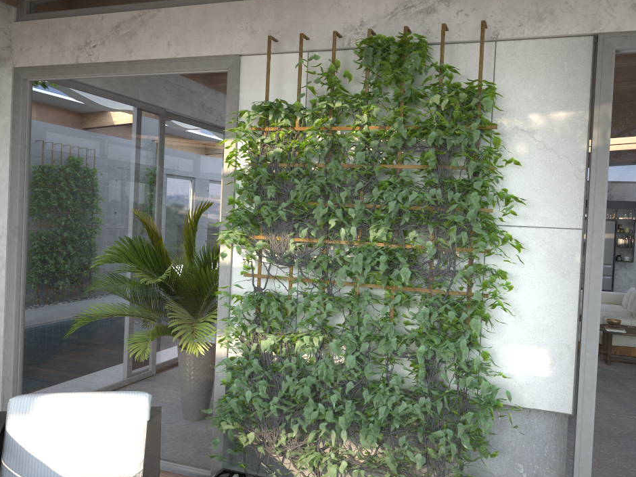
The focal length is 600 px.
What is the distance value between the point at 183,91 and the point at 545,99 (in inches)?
86.3

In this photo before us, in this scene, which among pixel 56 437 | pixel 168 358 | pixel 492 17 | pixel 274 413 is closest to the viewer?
pixel 56 437

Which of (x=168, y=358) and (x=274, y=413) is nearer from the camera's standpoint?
(x=274, y=413)

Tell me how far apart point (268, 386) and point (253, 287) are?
1.95ft

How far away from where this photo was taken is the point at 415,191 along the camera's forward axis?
3146 mm

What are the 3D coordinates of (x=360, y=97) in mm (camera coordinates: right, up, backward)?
(229, 755, -3191)

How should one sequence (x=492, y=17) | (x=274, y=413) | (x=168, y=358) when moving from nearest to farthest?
(x=492, y=17)
(x=274, y=413)
(x=168, y=358)

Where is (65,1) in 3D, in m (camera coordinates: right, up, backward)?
(-1.76, 1.66, -4.18)

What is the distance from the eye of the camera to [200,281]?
12.6ft

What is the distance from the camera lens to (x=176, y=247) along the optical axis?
12.7 ft

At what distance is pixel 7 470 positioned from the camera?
2775mm

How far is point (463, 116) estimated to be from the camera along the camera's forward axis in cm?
306

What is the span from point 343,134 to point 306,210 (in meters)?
0.49

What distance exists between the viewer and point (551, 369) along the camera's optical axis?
10.1 feet

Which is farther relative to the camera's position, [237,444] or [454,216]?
[237,444]

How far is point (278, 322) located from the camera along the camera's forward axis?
345 centimetres

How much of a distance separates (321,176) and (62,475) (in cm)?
196

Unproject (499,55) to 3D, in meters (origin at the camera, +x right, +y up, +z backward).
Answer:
(0.95, 0.96, -3.14)

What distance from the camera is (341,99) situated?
10.5 ft

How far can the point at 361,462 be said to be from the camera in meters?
3.52

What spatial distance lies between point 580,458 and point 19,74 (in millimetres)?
4323

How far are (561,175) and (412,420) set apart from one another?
1461 millimetres

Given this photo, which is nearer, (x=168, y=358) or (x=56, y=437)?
(x=56, y=437)
